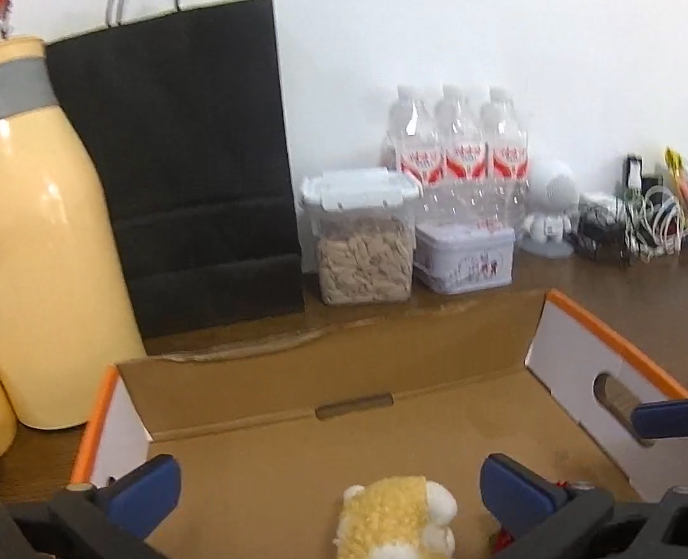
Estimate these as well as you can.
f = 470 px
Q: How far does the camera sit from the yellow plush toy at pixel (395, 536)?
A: 17.5 cm
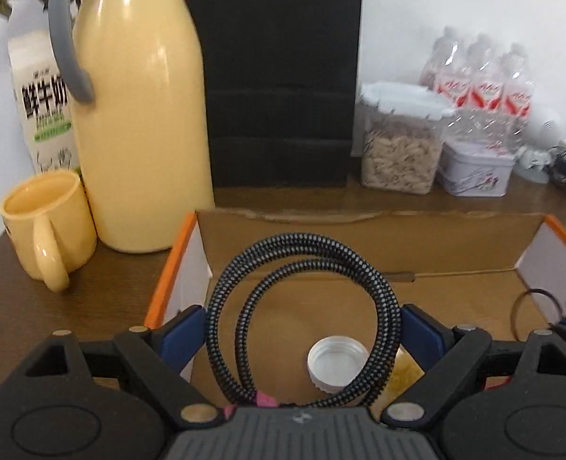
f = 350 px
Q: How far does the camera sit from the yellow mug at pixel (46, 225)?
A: 26.0 cm
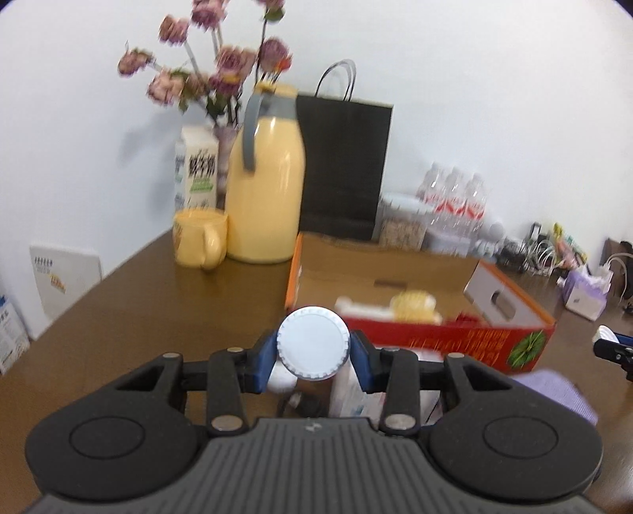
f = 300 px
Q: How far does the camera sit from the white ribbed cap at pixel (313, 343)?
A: 13.1 cm
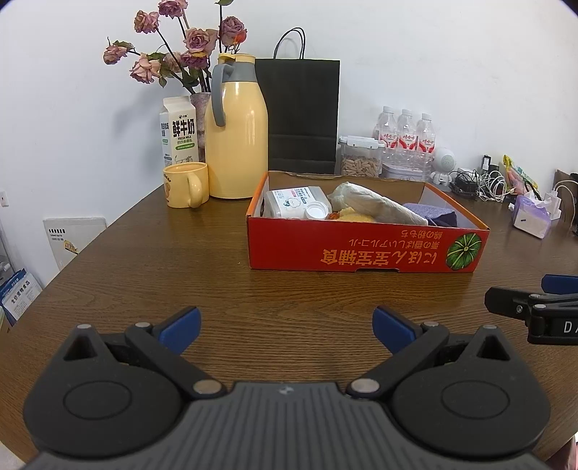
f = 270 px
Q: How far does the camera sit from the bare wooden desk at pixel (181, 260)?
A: 35.1 cm
